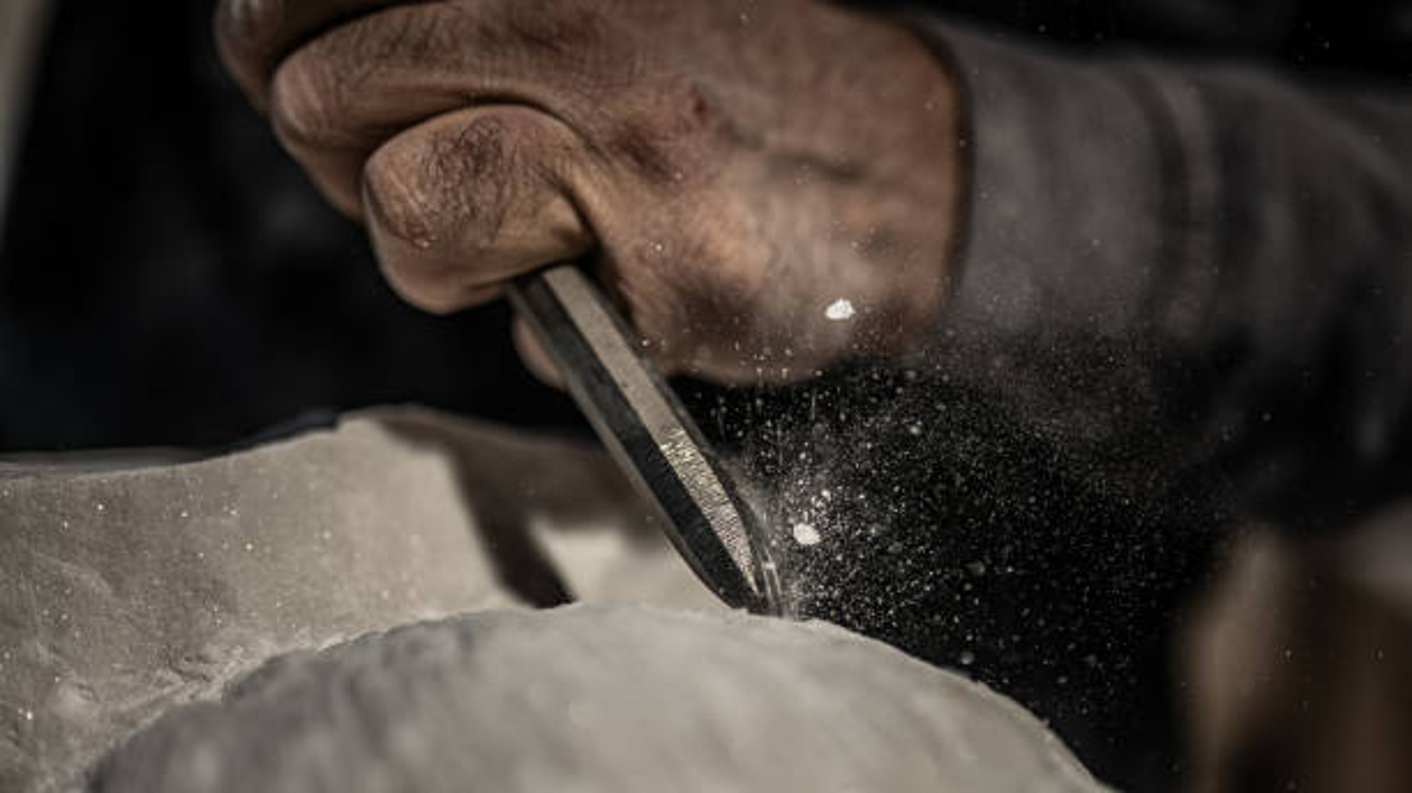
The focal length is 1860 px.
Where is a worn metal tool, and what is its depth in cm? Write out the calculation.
Position in the image: (649, 436)
Endpoints: (538, 275), (774, 612)
Size in pixels = √((774 - 538)² + (612 - 275)²) = 411 px
Physical size ≈ 8.5 cm
Distance from the camera = focal length · physical size / size in pixels = 1860 · 8.5 / 411 = 38.5 cm
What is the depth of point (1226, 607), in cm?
35.8
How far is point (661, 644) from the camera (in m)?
0.322
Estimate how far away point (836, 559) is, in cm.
35.6
